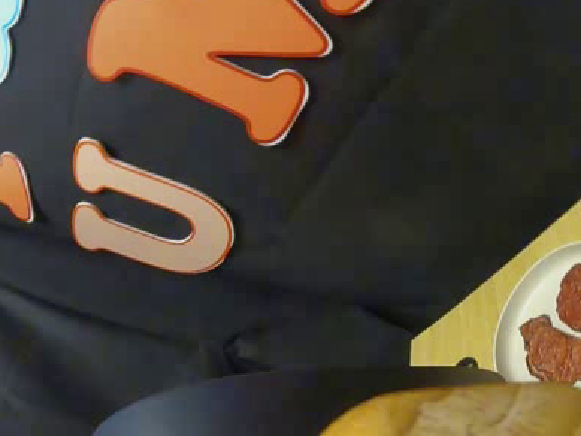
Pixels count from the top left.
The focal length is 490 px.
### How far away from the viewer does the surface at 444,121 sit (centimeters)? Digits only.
55.7

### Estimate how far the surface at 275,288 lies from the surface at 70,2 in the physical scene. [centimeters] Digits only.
61.8

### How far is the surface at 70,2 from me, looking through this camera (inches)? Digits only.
20.0

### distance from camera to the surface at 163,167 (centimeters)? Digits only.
67.7

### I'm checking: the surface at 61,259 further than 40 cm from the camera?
Yep.

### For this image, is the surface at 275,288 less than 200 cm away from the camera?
Yep.

